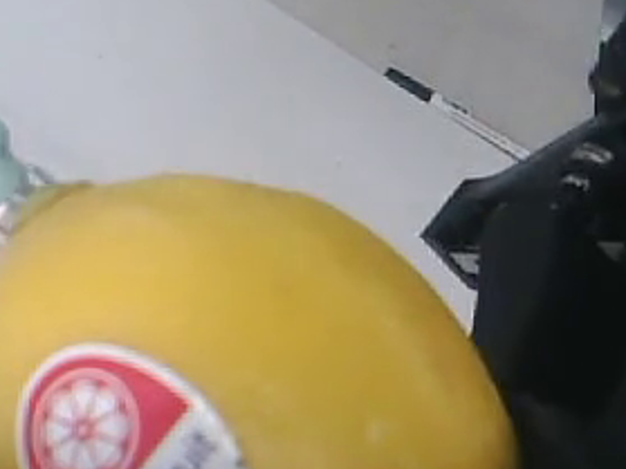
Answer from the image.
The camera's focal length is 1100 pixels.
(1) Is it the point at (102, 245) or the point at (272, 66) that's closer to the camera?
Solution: point at (102, 245)
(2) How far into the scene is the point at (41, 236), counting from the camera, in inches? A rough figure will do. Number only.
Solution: 4
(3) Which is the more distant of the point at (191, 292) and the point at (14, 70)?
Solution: point at (14, 70)
